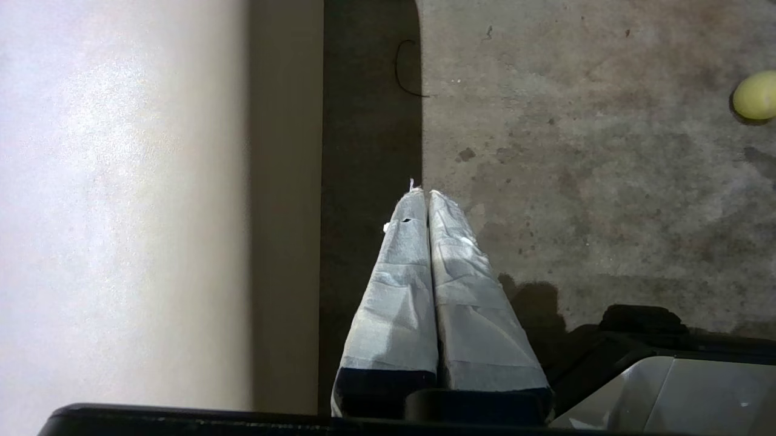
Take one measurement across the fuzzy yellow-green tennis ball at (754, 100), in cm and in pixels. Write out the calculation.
Real size ≈ 6.2 cm
Edge pixels: (754, 74), (754, 119)
Size in the image = 119 - 74 = 45 px
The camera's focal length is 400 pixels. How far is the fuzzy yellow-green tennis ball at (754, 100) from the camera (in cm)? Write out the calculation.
Depth = focal length · real size / size in the image = 400 · 6.2 / 45 = 55.1 cm
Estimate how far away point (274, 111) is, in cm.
23.8
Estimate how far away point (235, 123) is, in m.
0.19
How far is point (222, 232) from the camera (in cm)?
19.1
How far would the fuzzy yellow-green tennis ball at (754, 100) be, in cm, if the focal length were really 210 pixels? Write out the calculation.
Depth = focal length · real size / size in the image = 210 · 6.2 / 45 = 28.9 cm
